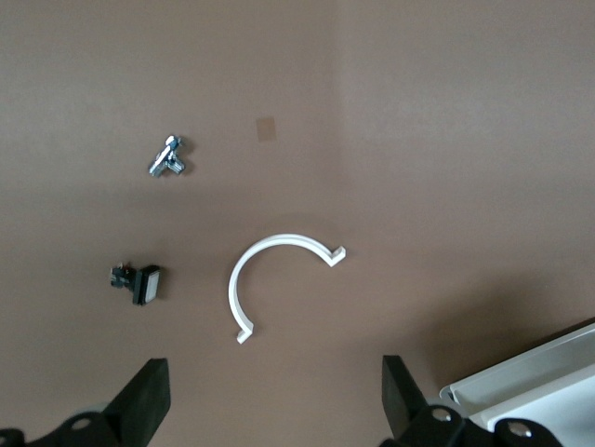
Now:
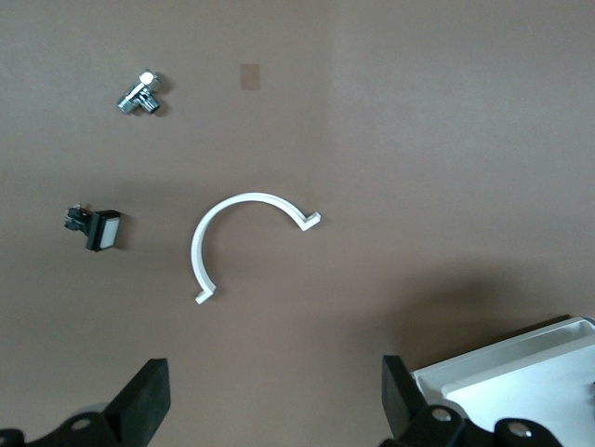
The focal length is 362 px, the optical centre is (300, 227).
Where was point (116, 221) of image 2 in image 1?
[157, 274]
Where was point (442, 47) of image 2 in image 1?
[444, 79]
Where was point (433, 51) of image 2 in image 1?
[436, 85]
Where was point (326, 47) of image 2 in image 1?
[335, 94]
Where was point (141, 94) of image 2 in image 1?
[168, 158]
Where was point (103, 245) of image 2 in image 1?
[148, 298]
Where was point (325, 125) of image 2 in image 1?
[341, 165]
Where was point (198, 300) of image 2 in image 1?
[239, 339]
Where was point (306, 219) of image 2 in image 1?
[332, 254]
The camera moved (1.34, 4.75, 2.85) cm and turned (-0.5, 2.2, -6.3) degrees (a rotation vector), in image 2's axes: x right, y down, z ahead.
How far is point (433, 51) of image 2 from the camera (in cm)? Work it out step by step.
Match in image 1: (436, 85)
Lens distortion: small
Without the rotation = (436, 85) rotated by (0.5, -2.2, 6.3) degrees = (435, 98)
Disparity in y = 98 − 51 = 47 px
Pixels from centre = 98 − 227 = -129 px
Depth = (focal length × move down − pixels from centre × move ahead) / disparity = (362 × 4.75 − (-129) × 2.85) / 47 = (1719.5 − (-367.65)) / 47 = 2087.15 / 47 = 44.4 cm
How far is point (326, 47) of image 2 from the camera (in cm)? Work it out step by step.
Match in image 1: (335, 94)
Lens distortion: small
Without the rotation = (335, 94) rotated by (0.5, -2.2, 6.3) degrees = (336, 95)
Disparity in y = 95 − 47 = 48 px
Pixels from centre = 95 − 227 = -132 px
Depth = (focal length × move down − pixels from centre × move ahead) / disparity = (362 × 4.75 − (-132) × 2.85) / 48 = (1719.5 − (-376.2)) / 48 = 2095.7 / 48 = 43.7 cm
